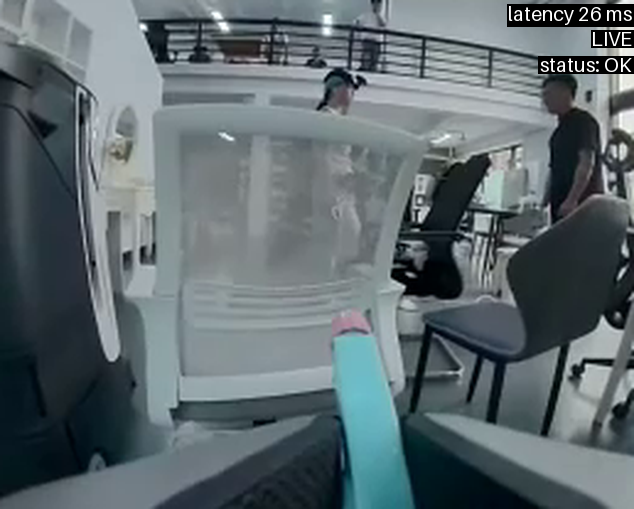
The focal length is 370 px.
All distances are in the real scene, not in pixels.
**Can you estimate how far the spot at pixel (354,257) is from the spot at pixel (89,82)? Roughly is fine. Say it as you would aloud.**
Two hundred sixty-eight centimetres

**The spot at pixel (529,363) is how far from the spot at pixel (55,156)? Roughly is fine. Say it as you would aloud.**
Two hundred five centimetres

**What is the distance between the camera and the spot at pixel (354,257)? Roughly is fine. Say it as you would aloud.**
Sixty-eight centimetres

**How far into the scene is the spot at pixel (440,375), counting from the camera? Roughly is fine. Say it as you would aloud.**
One hundred fifty centimetres

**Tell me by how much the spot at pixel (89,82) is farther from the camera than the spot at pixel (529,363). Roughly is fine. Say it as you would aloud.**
Sixty-four centimetres

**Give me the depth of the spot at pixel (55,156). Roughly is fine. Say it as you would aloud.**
Sixty-seven centimetres

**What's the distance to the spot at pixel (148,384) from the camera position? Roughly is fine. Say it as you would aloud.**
Fifty-seven centimetres

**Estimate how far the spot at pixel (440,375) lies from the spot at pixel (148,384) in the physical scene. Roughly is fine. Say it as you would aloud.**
One hundred twenty-six centimetres

